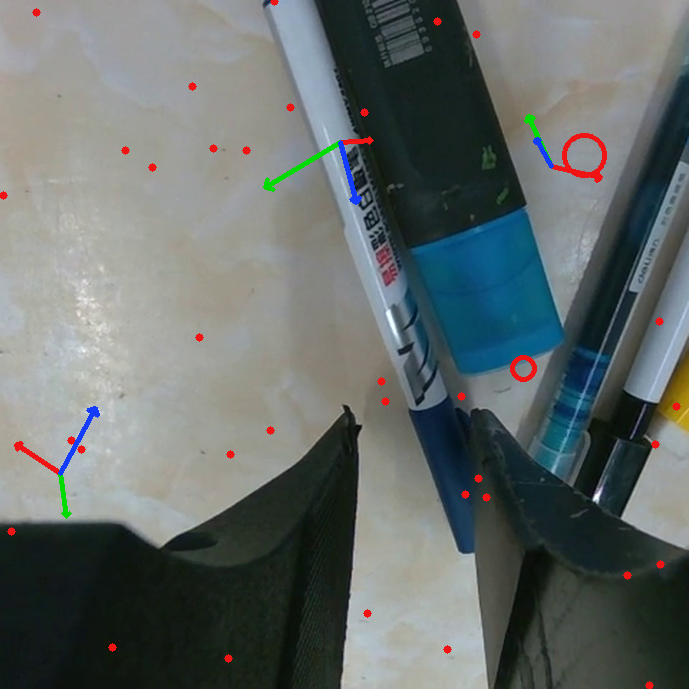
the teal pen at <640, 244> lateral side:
right
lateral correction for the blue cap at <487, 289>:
right
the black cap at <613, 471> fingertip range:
5 centimetres
